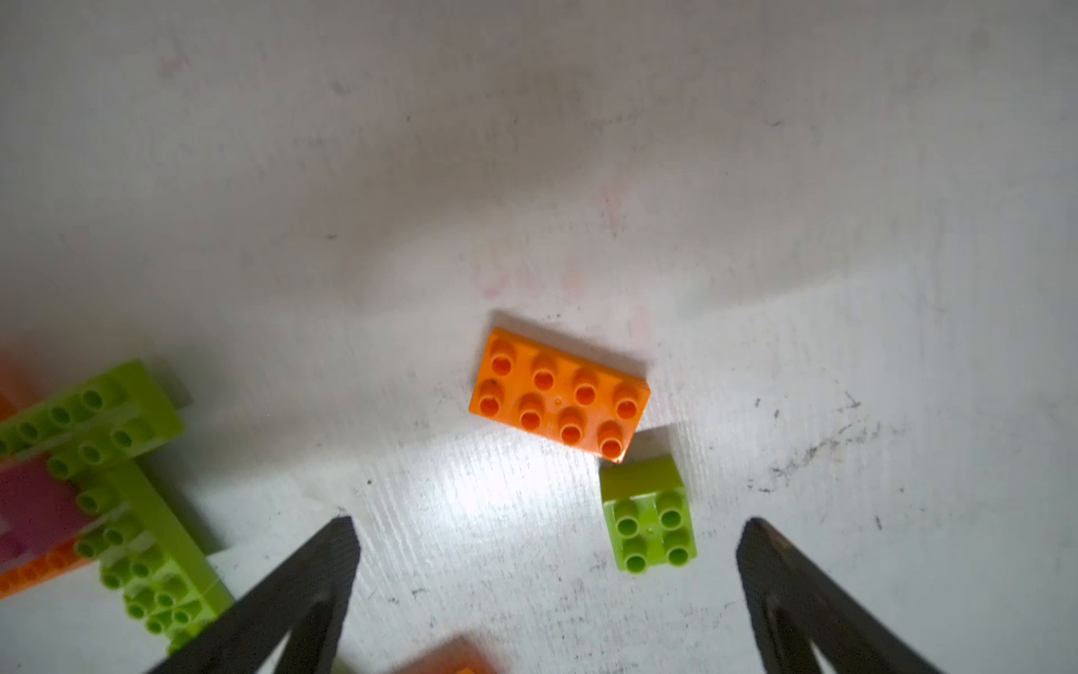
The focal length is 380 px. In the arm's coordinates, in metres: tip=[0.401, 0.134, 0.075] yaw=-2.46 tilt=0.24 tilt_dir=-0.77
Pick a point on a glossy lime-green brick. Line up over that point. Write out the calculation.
Glossy lime-green brick: at (155, 565)
Going straight down, the gripper lands at: (548, 434)
Error right in the image ≈ -0.169 m
Error up in the image ≈ -0.056 m
Image right, in the arm's axes = (cos(yaw), sin(yaw)) = (cos(-2.46), sin(-2.46)) = (-0.777, -0.630)
Image up, in the arm's axes = (-sin(yaw), cos(yaw)) = (0.630, -0.777)
Move = error right × image right + error up × image up = -0.169 × (-0.777, -0.630) + (-0.056) × (0.630, -0.777) = (0.096, 0.150) m
Goal = tip + move = (0.401, 0.134) + (0.096, 0.150) = (0.497, 0.284) m
Distance to move = √(0.096² + 0.150²) = 0.178 m
Lined up to begin with (within 0.02 m)? 0.178 ≥ 0.02, so no
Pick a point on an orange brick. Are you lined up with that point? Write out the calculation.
Orange brick: at (552, 394)
Going straight down, the gripper lands at: (548, 434)
Error right in the image ≈ 0.001 m
Error up in the image ≈ 0.016 m
Image right, in the arm's axes = (cos(yaw), sin(yaw)) = (cos(-2.46), sin(-2.46)) = (-0.777, -0.630)
Image up, in the arm's axes = (-sin(yaw), cos(yaw)) = (0.630, -0.777)
Move = error right × image right + error up × image up = 0.001 × (-0.777, -0.630) + 0.016 × (0.630, -0.777) = (0.009, -0.013) m
Goal = tip + move = (0.401, 0.134) + (0.009, -0.013) = (0.410, 0.121) m
Distance to move = √(0.009² + (-0.013)²) = 0.016 m
Lined up (within 0.02 m)? 0.016 < 0.02, so yes
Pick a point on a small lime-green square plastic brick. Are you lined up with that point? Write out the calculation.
Small lime-green square plastic brick: at (645, 504)
Going straight down, the gripper lands at: (548, 434)
Error right in the image ≈ 0.038 m
Error up in the image ≈ -0.023 m
Image right, in the arm's axes = (cos(yaw), sin(yaw)) = (cos(-2.46), sin(-2.46)) = (-0.777, -0.630)
Image up, in the arm's axes = (-sin(yaw), cos(yaw)) = (0.630, -0.777)
Move = error right × image right + error up × image up = 0.038 × (-0.777, -0.630) + (-0.023) × (0.630, -0.777) = (-0.044, -0.006) m
Goal = tip + move = (0.401, 0.134) + (-0.044, -0.006) = (0.357, 0.128) m
Distance to move = √((-0.044)² + (-0.006)²) = 0.044 m
Lined up (within 0.02 m)? 0.044 ≥ 0.02, so no
